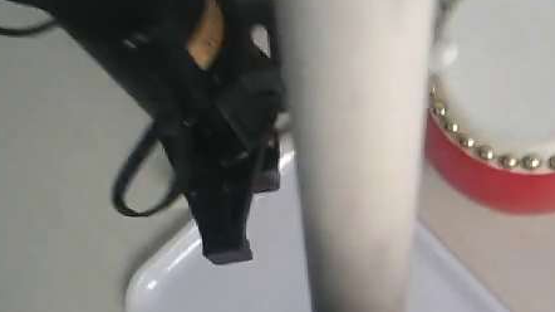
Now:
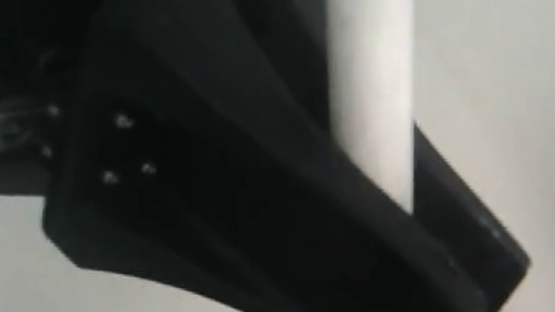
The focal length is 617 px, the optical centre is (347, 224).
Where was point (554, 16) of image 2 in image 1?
out of view
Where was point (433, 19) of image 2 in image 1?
out of view
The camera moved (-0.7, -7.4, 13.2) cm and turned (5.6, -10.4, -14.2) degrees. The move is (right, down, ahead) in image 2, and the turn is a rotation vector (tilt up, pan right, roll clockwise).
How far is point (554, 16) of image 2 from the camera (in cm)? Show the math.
Same point in image 1: out of view, so can't triangulate
Depth ≈ 38.3 cm
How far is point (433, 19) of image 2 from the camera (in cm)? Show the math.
Same point in image 1: out of view, so can't triangulate
Depth ≈ 40.9 cm
